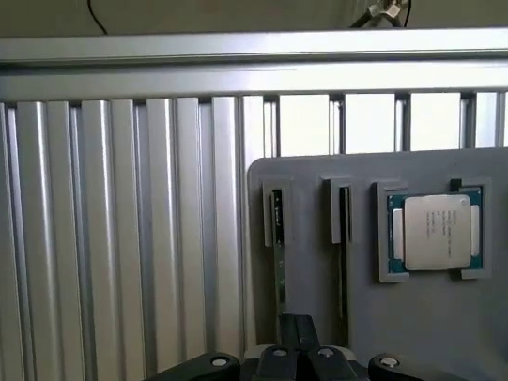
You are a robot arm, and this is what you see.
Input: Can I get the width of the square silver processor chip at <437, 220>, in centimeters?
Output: 3.8 cm
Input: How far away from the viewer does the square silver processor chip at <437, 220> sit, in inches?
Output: 8.1 in
